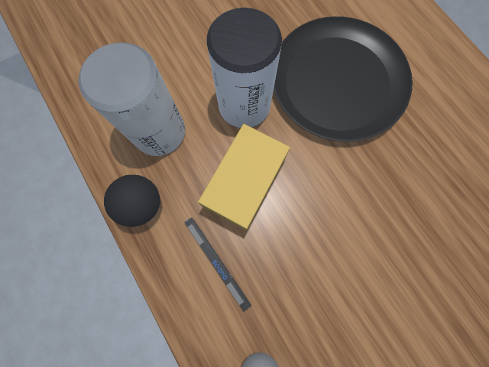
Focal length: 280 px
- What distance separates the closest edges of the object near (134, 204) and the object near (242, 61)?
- 12 centimetres
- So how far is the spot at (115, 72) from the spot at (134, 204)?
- 12 centimetres
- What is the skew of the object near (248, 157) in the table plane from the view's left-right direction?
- 62°
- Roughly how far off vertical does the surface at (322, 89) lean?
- 90°
